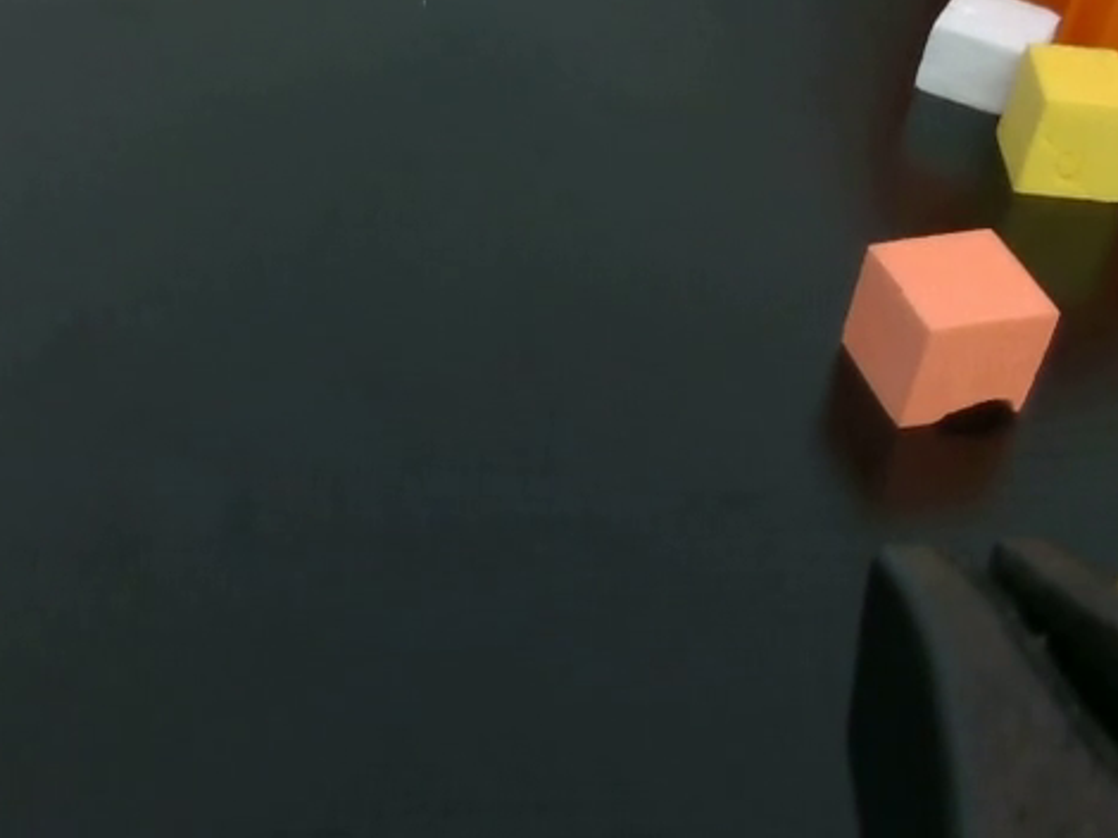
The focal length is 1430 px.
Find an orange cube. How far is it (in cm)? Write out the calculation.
Location: (952, 324)
Edges: (844, 343), (1055, 308)
Span in the image = √((1055 − 844)² + (343 − 308)²) = 214 px
Actual span ≈ 5.7 cm
Distance from the camera = focal length × actual span / span in the image = 1430 × 5.7 / 214 = 38.1 cm
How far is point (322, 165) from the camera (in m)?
0.48
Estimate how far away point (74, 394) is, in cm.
39.6
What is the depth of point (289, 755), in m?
0.31
